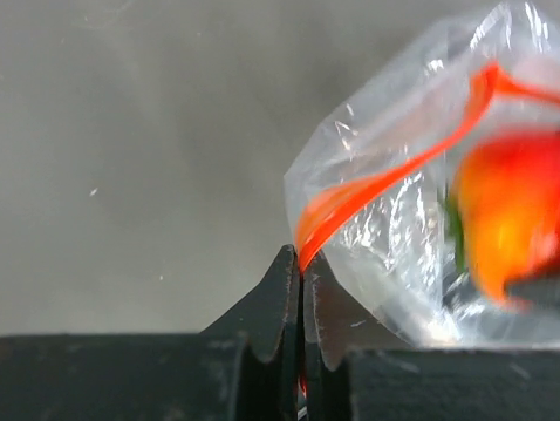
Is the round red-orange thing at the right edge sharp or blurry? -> Blurry
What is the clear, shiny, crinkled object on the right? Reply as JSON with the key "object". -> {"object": "plastic bag"}
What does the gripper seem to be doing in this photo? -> Gripping a bag by its orange strip
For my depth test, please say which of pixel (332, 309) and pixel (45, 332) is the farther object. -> pixel (45, 332)
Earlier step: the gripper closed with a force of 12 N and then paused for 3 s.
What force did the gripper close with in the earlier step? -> 12 N
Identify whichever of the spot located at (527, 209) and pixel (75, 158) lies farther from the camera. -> pixel (75, 158)
